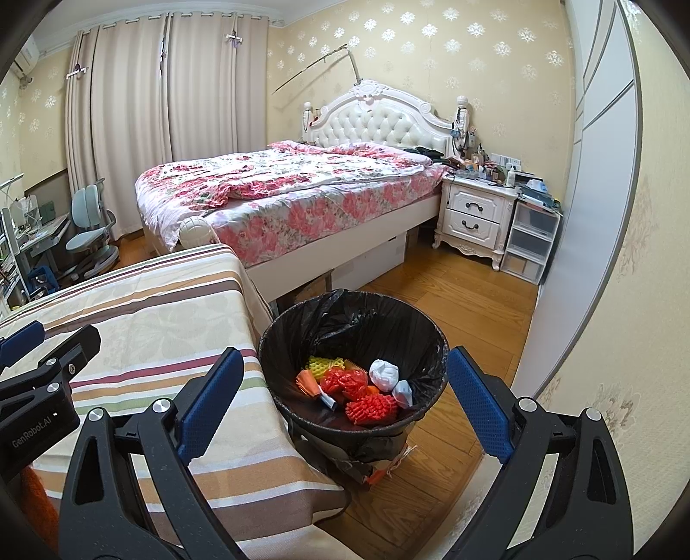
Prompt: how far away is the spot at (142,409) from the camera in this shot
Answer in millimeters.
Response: approximately 177 mm

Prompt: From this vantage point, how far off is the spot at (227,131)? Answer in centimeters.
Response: approximately 255.2 cm

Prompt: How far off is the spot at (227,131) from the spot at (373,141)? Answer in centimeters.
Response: approximately 174.4 cm

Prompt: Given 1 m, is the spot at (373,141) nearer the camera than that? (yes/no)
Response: no

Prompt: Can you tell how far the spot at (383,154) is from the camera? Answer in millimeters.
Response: approximately 1720 mm

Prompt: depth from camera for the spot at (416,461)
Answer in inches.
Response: approximately 26.2 in

